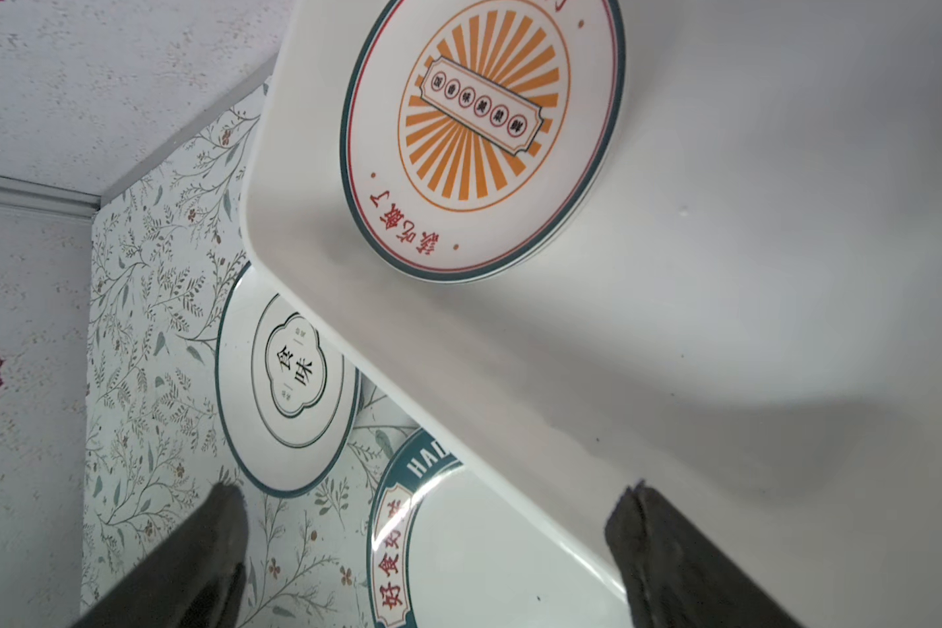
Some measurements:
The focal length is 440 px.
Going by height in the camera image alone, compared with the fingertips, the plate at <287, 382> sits higher.
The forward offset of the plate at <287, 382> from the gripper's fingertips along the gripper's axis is 219 mm.
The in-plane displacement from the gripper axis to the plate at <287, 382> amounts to 126 mm left and 154 mm down.
